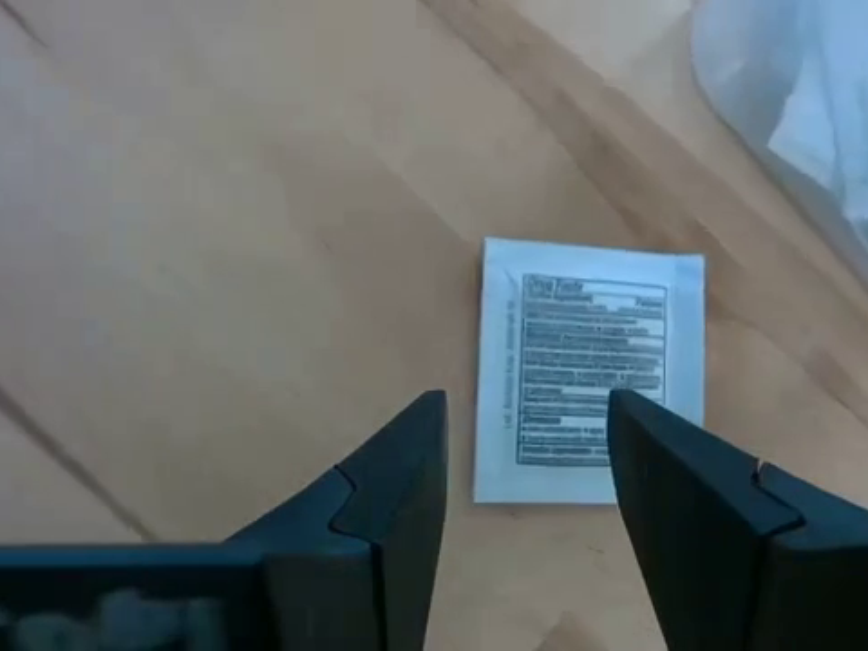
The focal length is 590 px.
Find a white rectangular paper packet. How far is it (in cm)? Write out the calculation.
Position in the image: (590, 310)
Edge pixels: (586, 504), (596, 247)
Apparent size = √((596 − 586)² + (504 − 247)²) = 257 px
True size ≈ 5.7 cm
Depth = focal length × true size ÷ apparent size = 590 × 5.7 ÷ 257 = 13.1 cm
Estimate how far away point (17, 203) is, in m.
0.113
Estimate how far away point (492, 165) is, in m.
0.132
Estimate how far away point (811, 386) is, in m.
0.141
